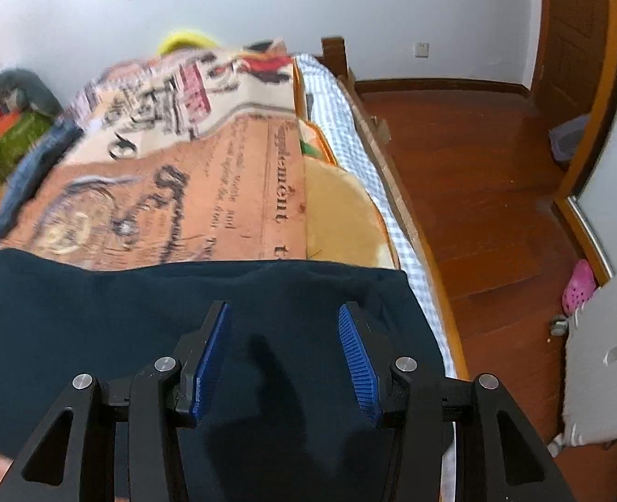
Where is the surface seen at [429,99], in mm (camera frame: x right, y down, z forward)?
(676, -806, 1299)

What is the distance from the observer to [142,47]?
3.260 ft

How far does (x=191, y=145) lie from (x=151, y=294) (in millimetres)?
209

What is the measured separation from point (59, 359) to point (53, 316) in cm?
3.4

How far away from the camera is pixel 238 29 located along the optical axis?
3.422ft

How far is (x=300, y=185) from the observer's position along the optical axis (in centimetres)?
24.6

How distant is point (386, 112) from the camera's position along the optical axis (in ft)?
4.115

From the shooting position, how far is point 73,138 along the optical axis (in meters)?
0.374

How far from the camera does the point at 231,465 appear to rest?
106 mm

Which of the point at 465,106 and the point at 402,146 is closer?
the point at 402,146

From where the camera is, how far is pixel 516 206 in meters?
0.846

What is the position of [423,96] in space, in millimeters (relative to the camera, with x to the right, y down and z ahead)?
(655, -833, 1321)

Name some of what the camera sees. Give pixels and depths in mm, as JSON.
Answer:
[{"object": "checked sheet", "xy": [338, 127], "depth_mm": 444}]

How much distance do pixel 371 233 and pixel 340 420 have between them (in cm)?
16.1

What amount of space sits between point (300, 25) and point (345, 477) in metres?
1.539

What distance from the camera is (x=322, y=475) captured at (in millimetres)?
109

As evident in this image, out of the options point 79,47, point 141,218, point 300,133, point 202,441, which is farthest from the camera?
point 79,47

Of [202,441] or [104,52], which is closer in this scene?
[202,441]
